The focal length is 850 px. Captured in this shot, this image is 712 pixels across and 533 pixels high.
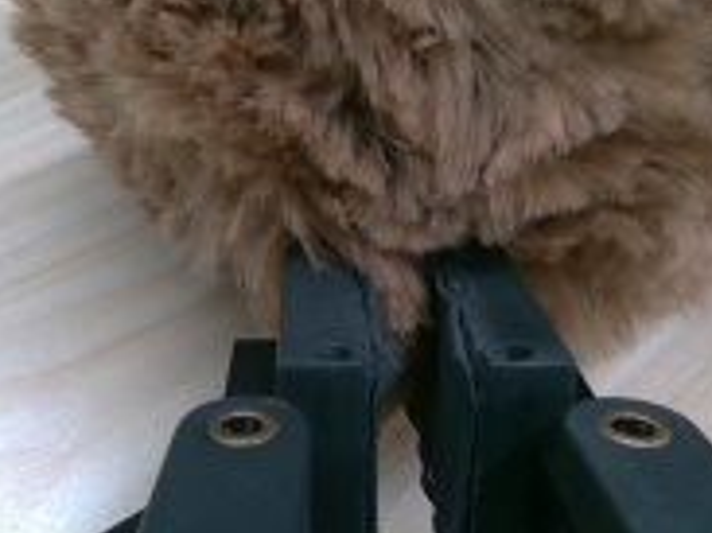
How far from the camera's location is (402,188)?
0.304ft

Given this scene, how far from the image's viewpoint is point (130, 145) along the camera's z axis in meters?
0.115

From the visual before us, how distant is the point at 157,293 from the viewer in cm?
14.9

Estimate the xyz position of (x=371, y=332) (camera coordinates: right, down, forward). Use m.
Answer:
(0.001, 0.007, 0.086)

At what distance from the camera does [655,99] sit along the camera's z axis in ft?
0.294

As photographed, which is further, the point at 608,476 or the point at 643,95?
the point at 643,95

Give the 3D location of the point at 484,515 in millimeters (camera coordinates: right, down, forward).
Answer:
(12, 23, 80)

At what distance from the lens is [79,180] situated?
6.50 inches

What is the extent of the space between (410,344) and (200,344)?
5.7 cm

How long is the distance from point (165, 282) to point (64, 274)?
0.018 m

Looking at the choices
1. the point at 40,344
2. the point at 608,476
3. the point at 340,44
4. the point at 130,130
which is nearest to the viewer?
the point at 608,476

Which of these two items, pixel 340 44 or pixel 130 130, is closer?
pixel 340 44

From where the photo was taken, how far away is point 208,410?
2.88 inches

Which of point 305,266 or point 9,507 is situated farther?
point 9,507

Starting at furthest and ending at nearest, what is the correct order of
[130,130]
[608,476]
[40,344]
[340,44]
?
[40,344] > [130,130] > [340,44] > [608,476]

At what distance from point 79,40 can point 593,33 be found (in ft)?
0.195

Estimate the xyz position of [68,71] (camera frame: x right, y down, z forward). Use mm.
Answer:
(-39, -26, 111)

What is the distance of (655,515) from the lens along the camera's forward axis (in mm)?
62

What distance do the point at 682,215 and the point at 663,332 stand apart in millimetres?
68

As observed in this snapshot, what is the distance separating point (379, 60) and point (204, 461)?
0.044 meters

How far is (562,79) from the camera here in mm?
89

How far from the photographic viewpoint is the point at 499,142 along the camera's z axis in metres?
0.090
